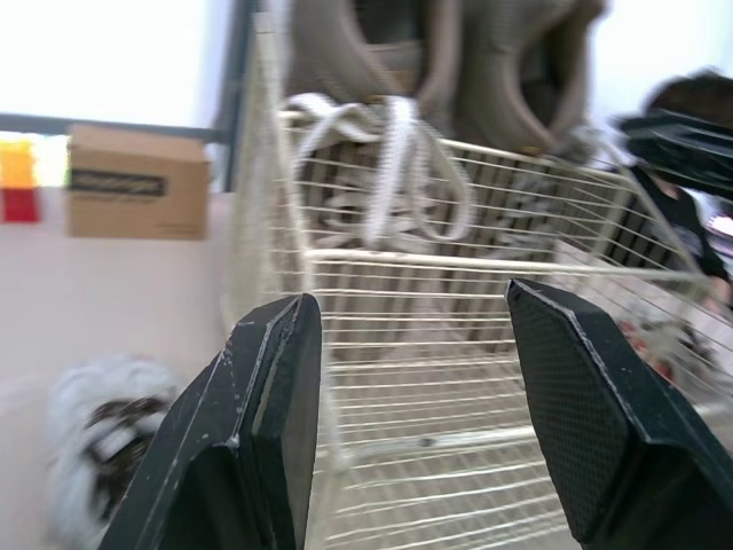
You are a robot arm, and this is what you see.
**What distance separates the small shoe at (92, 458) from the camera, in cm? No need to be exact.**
About 20 cm.

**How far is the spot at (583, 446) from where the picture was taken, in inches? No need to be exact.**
About 3 in.

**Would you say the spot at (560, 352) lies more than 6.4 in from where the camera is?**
Nope.

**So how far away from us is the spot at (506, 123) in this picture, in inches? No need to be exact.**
About 10 in.

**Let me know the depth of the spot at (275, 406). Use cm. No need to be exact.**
About 6 cm.

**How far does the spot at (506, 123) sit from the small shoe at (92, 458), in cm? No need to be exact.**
About 27 cm.

